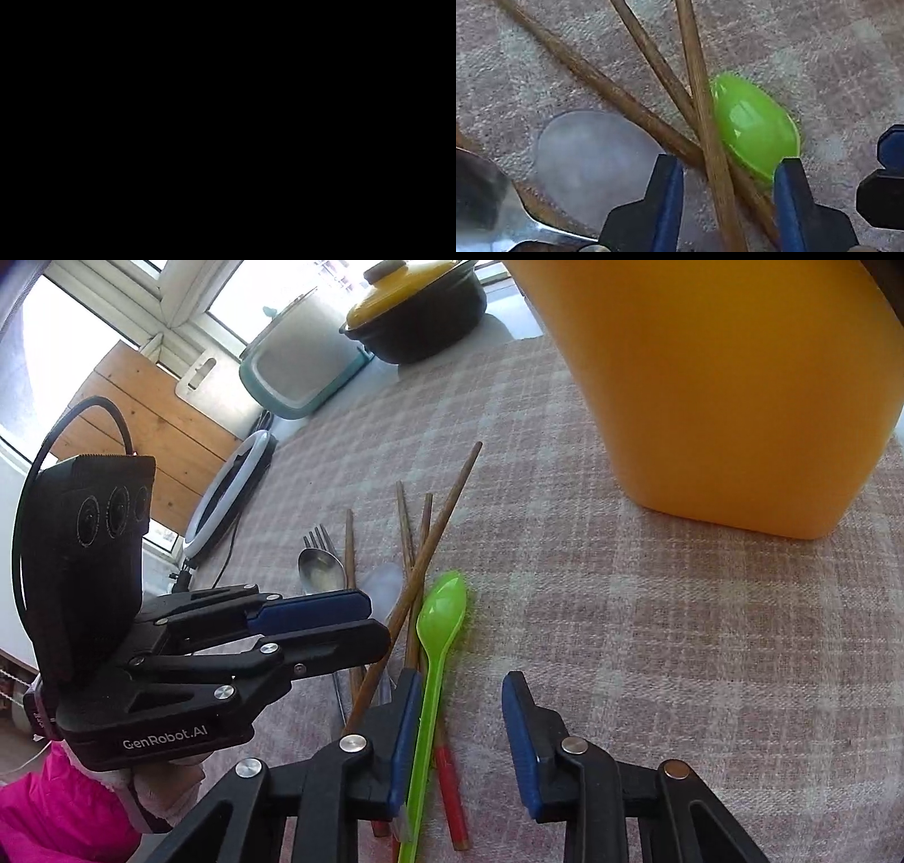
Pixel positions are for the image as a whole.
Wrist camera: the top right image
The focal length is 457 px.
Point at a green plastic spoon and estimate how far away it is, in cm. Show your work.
Pixel: (749, 123)
Edge pixels: (725, 148), (773, 98)
Span in pixels = sqrt((773 - 725)^2 + (148 - 98)^2) = 69 px
Physical span ≈ 2.4 cm
Distance from the camera = focal length * physical span / span in pixels = 457 * 2.4 / 69 = 15.9 cm
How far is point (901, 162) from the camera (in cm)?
15.6
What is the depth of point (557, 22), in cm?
15.7
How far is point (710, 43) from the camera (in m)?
0.17
